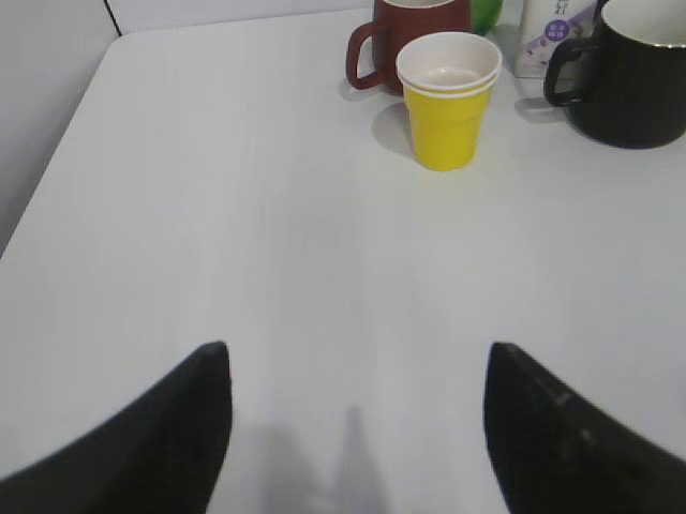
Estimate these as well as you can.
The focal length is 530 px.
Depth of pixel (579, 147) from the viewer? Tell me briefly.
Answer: Depth: 41.6 cm.
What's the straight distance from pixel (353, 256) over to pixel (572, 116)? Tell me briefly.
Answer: Approximately 22.4 cm.
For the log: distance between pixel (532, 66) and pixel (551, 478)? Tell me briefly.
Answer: Somewhere around 45.6 cm.
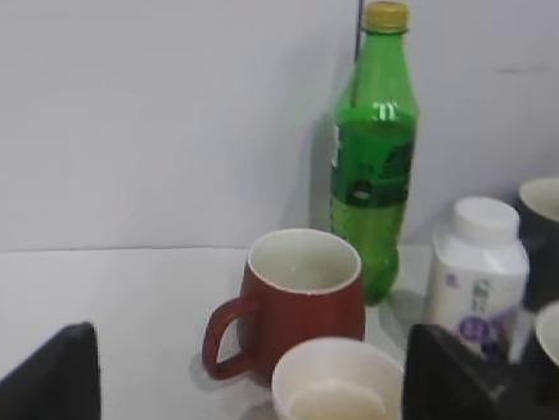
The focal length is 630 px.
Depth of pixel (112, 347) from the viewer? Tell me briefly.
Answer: Depth: 47.2 cm.
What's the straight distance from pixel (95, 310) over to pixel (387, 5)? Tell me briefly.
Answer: Approximately 32.7 cm.
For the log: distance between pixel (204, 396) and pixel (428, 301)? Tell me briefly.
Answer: Somewhere around 16.7 cm.
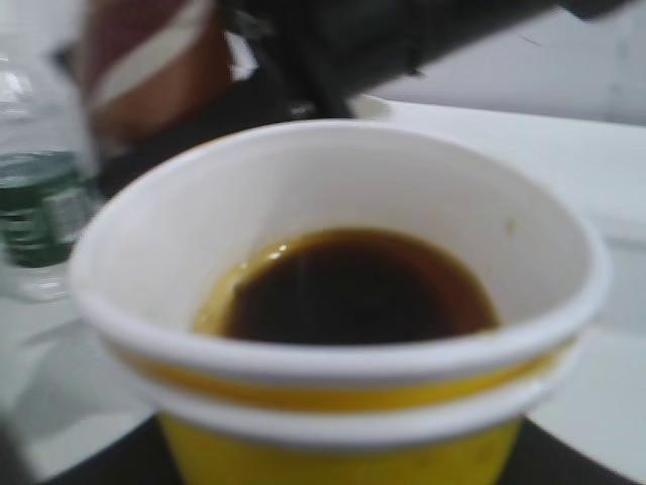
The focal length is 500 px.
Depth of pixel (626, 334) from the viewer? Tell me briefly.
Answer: Depth: 27.1 cm.
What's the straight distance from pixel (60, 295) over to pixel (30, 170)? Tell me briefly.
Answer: Approximately 7.6 cm.
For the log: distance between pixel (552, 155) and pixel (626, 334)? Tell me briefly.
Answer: Somewhere around 27.9 cm.
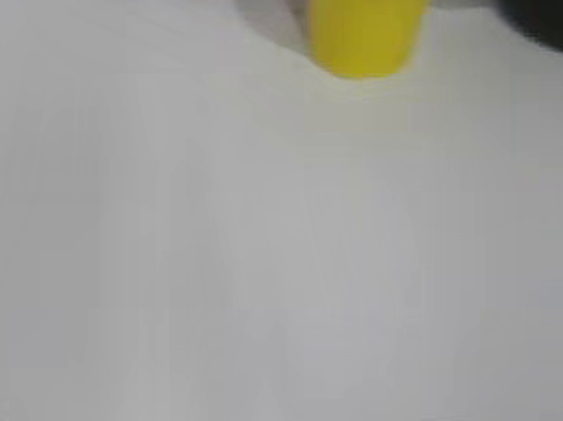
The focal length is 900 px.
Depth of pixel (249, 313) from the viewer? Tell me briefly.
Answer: Depth: 33.4 cm.
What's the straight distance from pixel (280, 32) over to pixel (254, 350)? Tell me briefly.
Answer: Approximately 17.8 cm.
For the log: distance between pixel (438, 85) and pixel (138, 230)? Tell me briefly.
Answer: Somewhere around 15.6 cm.
